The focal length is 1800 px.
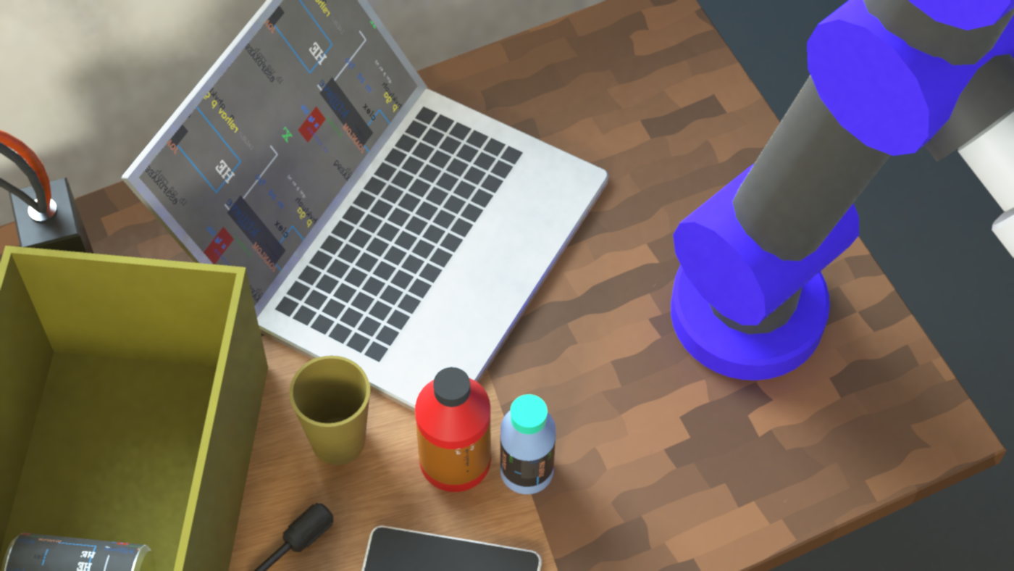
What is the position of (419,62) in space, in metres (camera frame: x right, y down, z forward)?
(-0.096, -0.245, 1.979)

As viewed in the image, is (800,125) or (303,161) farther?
(303,161)

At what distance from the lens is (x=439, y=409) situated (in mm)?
1459

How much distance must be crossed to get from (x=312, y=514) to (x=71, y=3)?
53.4 centimetres

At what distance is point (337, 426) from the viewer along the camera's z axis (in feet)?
4.862

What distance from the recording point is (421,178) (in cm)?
170.8

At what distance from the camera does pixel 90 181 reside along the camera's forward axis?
1888 millimetres

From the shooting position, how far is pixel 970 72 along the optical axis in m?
1.181

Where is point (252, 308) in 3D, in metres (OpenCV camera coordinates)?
(-0.214, 0.019, 1.515)

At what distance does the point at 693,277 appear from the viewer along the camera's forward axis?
5.091 ft

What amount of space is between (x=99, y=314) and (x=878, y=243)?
140.2cm

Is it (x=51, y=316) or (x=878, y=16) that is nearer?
(x=878, y=16)

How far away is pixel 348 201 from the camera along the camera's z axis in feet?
5.558

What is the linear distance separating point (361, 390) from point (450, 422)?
103 millimetres

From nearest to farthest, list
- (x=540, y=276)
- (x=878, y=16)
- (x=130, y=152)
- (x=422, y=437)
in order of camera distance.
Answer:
1. (x=878, y=16)
2. (x=422, y=437)
3. (x=540, y=276)
4. (x=130, y=152)

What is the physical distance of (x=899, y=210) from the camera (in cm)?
265.7

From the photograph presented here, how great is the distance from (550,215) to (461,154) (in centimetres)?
10.8

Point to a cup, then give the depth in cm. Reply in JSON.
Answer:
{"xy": [332, 402], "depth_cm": 156.6}

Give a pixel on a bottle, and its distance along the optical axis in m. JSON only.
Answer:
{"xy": [453, 430], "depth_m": 1.465}
